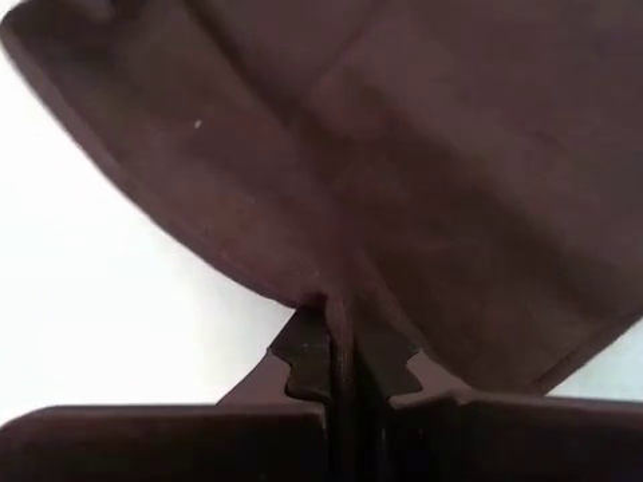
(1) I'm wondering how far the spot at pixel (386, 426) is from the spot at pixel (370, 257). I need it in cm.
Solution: 9.3 cm.
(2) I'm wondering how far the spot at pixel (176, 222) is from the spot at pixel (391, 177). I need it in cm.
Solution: 8.6 cm.
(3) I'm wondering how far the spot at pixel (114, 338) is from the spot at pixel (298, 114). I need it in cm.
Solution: 12.4 cm.
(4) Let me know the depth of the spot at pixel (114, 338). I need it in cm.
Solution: 18.4 cm.
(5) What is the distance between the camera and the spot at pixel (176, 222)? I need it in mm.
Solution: 170 mm.
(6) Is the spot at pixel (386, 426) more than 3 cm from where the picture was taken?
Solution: Yes.
